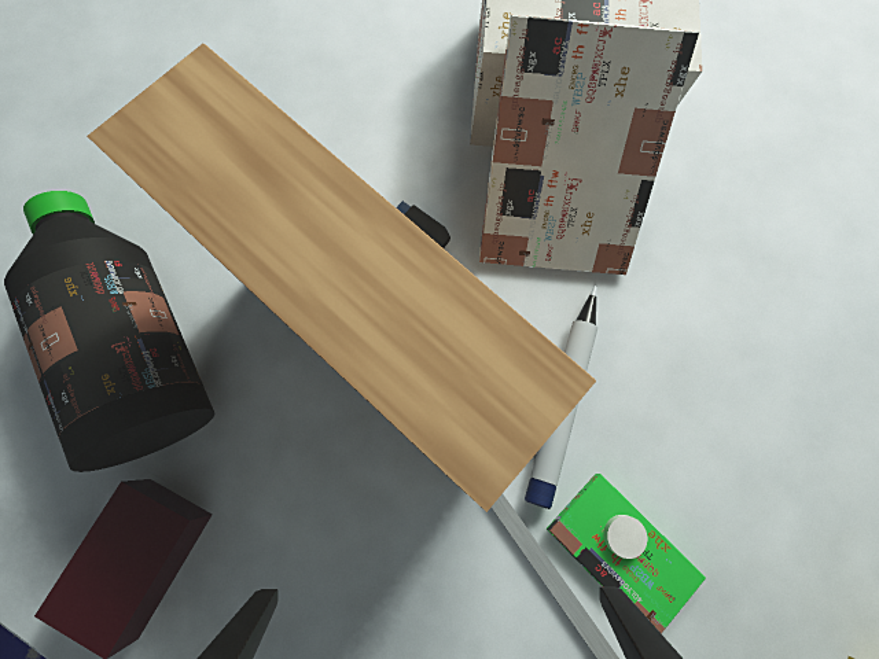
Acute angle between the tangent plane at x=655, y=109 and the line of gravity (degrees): 44
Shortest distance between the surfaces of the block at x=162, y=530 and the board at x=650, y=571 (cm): 18.5
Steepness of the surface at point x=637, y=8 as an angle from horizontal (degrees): 0
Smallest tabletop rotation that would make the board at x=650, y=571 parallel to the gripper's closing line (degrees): 46
